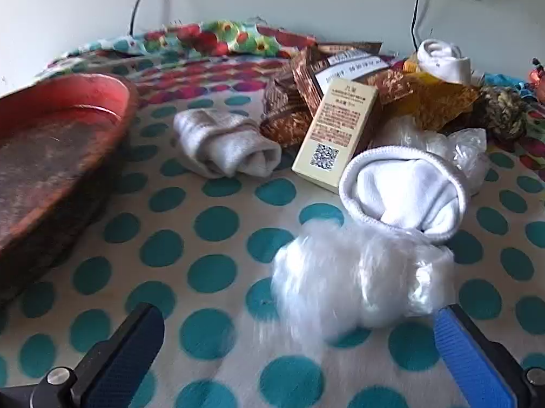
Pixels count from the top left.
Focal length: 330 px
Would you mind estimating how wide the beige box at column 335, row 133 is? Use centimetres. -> I'd estimate 3.2 cm.
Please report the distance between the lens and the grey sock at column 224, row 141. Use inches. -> Roughly 7.6 in.
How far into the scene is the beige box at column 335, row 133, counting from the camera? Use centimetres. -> It's about 17.9 cm away.
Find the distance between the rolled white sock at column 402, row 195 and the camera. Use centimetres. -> It's 14.5 cm away.
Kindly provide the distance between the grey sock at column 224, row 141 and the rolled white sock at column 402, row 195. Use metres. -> They're about 0.108 m apart.
